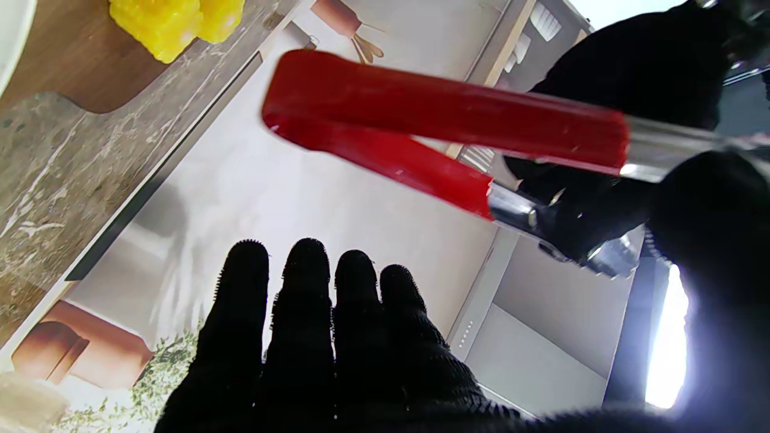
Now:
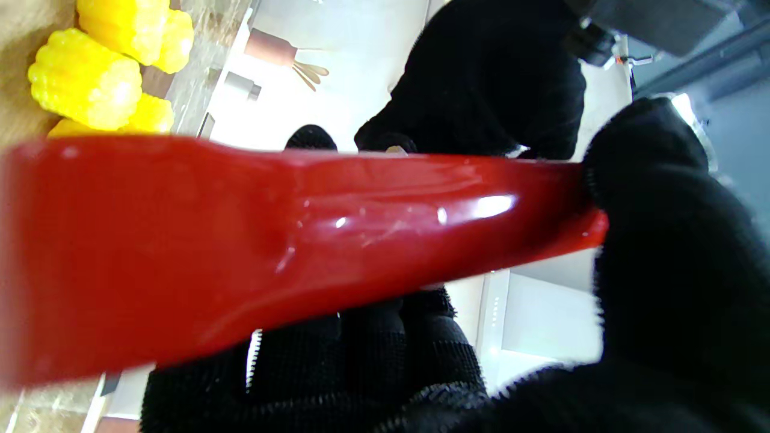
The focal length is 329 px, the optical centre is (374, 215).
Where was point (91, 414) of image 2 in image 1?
[51, 293]
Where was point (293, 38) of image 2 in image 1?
[360, 12]
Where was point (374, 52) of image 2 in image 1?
[431, 52]
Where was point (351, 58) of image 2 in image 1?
[408, 49]
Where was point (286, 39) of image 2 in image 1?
[354, 11]
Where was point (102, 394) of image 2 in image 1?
[67, 279]
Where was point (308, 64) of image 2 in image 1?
[367, 41]
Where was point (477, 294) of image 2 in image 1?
[454, 312]
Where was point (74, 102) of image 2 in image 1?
out of view
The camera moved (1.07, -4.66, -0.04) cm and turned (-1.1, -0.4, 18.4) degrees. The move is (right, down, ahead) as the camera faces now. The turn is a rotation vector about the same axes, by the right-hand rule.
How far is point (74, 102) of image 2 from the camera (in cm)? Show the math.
Same point in image 1: out of view, so can't triangulate
Depth ~ 17.3 cm
